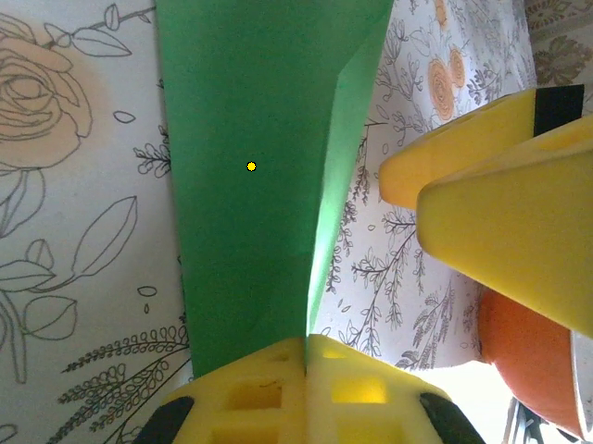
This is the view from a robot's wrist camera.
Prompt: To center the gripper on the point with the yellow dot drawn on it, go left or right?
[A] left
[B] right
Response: [A]

